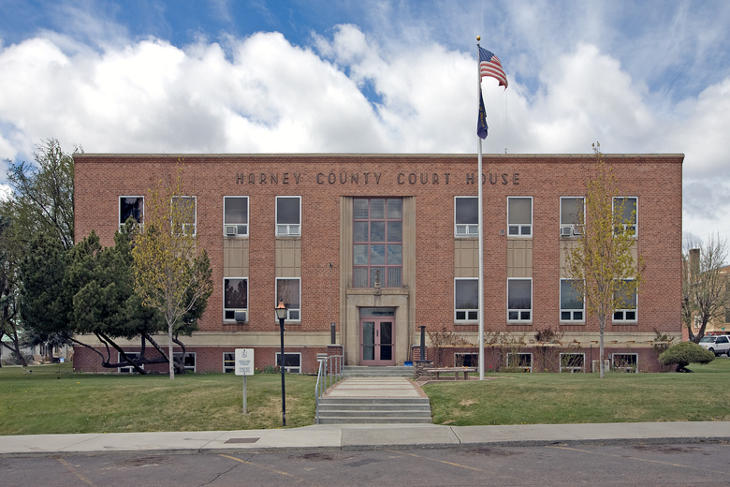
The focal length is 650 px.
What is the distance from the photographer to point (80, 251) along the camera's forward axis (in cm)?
2539

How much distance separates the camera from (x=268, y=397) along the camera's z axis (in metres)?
19.5

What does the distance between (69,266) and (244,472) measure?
53.6 feet

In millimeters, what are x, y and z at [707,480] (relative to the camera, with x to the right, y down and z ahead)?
(5621, 3898, 10695)

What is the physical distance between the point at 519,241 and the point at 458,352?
608 cm

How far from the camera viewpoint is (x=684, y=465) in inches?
467

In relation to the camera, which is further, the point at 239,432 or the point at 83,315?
the point at 83,315

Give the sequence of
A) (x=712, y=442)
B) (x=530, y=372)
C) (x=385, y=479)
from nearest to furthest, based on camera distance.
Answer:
(x=385, y=479), (x=712, y=442), (x=530, y=372)

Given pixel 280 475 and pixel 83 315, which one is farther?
pixel 83 315

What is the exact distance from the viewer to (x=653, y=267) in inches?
1214

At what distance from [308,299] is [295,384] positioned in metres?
9.08

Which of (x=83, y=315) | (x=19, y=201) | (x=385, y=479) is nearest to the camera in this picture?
(x=385, y=479)

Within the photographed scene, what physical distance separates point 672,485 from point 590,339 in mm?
20720

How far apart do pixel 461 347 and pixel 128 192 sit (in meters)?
17.5

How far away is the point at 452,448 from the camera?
14367mm

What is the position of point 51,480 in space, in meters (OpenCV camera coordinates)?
(-5.68, 4.30, 11.80)

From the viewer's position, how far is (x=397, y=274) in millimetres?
31359

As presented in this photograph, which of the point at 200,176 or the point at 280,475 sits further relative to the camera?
the point at 200,176

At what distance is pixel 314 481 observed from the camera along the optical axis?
11242 millimetres

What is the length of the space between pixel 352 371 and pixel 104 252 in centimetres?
1144

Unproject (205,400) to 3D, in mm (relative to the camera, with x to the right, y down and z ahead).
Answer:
(-4666, 4583, 19031)

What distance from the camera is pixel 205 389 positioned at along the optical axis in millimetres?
20328

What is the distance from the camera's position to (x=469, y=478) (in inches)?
445
